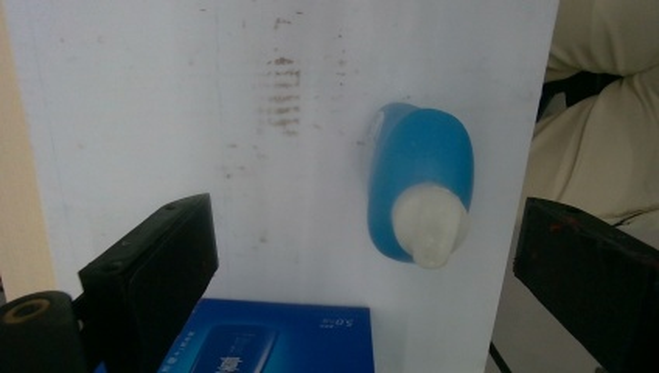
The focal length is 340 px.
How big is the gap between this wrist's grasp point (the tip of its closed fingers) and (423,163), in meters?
0.061

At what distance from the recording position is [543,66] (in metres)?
0.309

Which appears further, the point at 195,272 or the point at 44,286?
the point at 44,286

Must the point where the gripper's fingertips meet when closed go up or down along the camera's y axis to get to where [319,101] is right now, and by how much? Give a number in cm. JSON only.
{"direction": "up", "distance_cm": 8.8}

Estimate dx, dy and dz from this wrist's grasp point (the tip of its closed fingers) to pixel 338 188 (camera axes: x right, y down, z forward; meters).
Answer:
(-0.001, -0.006, 0.225)

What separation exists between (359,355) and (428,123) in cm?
22.4

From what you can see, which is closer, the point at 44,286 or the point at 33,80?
the point at 33,80

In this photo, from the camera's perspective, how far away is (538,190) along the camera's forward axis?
451 mm

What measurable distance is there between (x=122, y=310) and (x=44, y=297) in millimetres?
13

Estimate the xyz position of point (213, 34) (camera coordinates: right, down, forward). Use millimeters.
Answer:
(-106, -139, 306)

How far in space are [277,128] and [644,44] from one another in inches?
18.11

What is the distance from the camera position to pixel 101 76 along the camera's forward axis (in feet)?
1.033

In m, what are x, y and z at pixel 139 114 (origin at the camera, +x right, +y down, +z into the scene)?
(-0.184, -0.070, 0.323)

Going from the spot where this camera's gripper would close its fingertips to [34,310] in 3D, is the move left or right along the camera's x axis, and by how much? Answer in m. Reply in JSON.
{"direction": "left", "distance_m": 0.060}

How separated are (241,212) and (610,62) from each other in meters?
0.504

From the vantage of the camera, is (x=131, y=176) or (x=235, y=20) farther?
(x=131, y=176)

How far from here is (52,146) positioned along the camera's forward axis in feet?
1.088

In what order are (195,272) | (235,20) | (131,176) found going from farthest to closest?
(131,176), (235,20), (195,272)

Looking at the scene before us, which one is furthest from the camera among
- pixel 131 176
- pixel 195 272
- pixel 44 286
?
pixel 44 286

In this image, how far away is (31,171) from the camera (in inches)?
13.45

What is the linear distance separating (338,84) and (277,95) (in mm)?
58

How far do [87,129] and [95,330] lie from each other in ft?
1.110

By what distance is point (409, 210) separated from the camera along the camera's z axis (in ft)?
0.476

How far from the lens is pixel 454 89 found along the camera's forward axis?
31.5cm

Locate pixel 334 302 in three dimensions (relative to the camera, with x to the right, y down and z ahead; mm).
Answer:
(5, 126, 368)

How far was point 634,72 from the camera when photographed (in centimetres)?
44.7

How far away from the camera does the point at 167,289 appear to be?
0.072 meters
